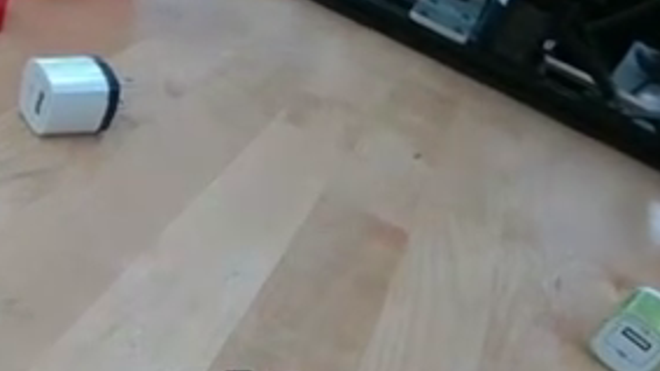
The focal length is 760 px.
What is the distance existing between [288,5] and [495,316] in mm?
338

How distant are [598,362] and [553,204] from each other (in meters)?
0.150

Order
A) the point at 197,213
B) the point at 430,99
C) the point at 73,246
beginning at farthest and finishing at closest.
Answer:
the point at 430,99, the point at 197,213, the point at 73,246

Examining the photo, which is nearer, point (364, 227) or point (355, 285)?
point (355, 285)

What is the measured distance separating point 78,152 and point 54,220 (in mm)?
53

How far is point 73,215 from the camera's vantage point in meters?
0.285

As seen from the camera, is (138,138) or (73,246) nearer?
(73,246)

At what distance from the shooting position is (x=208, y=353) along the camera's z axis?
0.256 metres

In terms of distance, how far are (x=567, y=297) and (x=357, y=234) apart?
115 mm

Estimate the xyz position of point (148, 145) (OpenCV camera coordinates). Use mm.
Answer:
(-86, -19, 352)

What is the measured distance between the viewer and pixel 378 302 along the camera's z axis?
0.328 meters

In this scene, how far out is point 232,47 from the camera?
492 mm

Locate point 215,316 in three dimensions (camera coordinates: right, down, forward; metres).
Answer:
(-0.042, 0.048, 0.275)

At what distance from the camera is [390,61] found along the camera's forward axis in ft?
1.937

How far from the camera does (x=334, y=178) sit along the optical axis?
403mm

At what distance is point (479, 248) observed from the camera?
404 millimetres

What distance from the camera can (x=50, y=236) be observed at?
0.270 meters

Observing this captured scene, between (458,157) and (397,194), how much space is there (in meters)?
0.090

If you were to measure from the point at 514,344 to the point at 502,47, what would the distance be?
347 mm

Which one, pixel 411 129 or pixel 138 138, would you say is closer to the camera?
pixel 138 138

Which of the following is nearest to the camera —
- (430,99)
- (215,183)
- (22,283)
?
(22,283)

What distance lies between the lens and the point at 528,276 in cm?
40.2

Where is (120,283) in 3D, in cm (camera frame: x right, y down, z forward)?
(-7.6, 3.5, 26.6)
